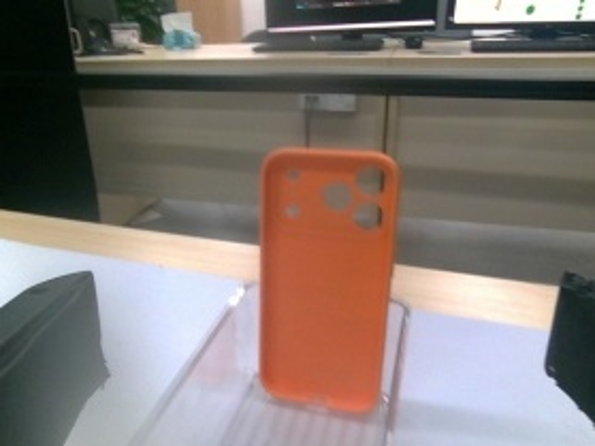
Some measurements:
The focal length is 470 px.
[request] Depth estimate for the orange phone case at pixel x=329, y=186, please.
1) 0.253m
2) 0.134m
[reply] 1
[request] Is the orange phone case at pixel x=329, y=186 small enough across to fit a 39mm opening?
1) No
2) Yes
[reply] 1
